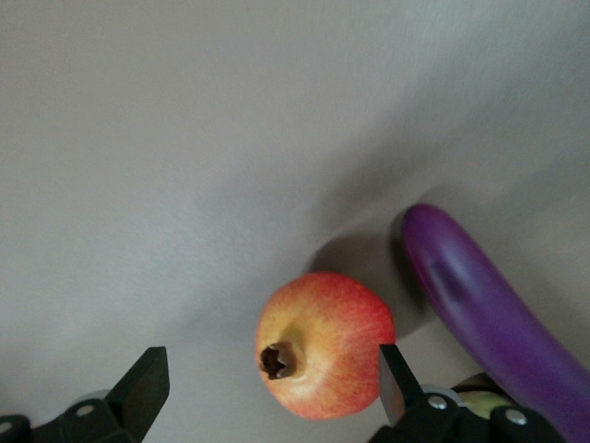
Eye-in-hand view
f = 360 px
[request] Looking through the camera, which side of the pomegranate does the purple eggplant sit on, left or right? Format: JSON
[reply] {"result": "right"}
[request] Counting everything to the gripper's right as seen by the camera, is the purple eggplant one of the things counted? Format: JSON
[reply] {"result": "yes"}
